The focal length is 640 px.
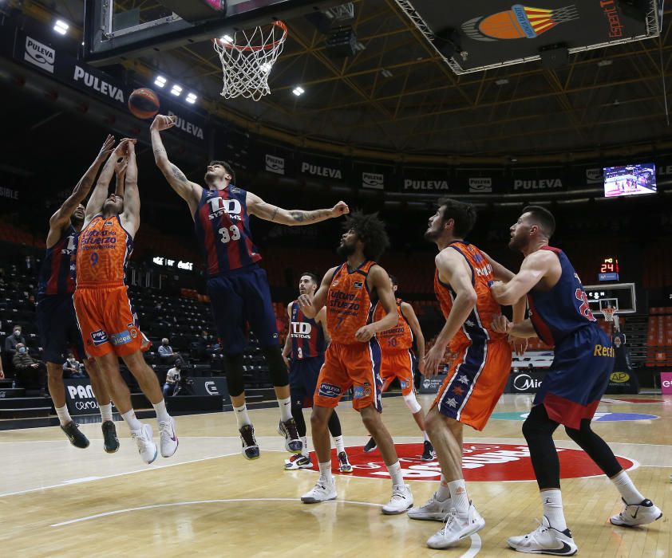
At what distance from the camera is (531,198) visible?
29500 millimetres

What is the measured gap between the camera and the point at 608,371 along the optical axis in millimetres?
3896

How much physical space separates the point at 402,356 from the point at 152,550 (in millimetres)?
4353

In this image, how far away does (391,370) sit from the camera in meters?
7.50

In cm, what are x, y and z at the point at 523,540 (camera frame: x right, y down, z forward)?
(105, 148, 361)

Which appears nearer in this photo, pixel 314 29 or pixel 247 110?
pixel 314 29

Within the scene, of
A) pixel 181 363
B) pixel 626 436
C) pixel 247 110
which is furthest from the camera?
pixel 247 110

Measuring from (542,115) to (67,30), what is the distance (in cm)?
1840

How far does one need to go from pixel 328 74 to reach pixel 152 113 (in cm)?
1887

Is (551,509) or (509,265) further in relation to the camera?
(509,265)

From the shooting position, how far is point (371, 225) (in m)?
5.16

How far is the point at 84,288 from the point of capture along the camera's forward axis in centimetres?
557

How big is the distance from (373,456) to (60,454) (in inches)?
152

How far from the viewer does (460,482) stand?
3.88 m

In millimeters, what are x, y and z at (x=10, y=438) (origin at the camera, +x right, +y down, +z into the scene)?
(-4906, 2414, 9664)

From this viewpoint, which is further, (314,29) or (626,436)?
(314,29)

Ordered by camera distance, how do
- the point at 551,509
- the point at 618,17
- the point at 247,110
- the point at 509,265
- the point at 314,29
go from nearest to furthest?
the point at 551,509 < the point at 618,17 < the point at 314,29 < the point at 247,110 < the point at 509,265

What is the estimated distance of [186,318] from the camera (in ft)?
69.9

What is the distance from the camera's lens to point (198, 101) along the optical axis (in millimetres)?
22078

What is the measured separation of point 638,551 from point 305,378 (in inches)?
166

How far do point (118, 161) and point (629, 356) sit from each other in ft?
71.7

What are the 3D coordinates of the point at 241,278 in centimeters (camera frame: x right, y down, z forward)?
(-76, 0, 514)

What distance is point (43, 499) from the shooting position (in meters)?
5.13
